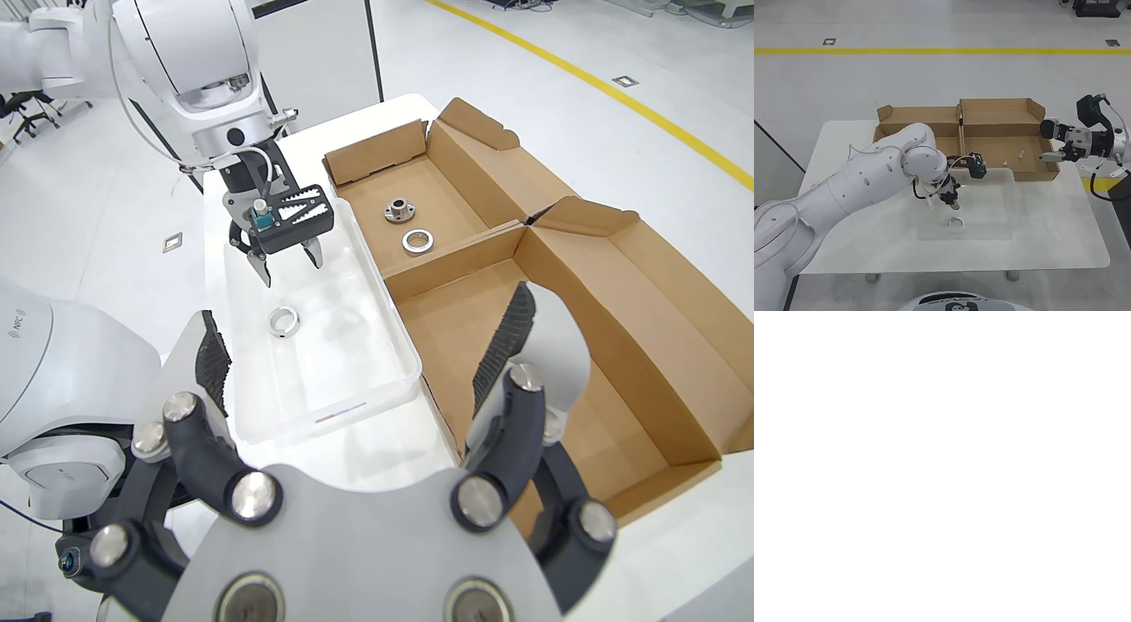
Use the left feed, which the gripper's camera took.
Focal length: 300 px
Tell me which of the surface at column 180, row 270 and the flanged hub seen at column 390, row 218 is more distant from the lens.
The surface at column 180, row 270
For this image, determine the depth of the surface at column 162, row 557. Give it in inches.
2.4 in
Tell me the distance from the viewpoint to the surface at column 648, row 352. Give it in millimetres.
296 mm
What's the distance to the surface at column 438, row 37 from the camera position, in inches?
98.0 in
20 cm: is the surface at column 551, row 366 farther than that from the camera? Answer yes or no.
No
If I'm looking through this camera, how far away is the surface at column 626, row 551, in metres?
0.277 m
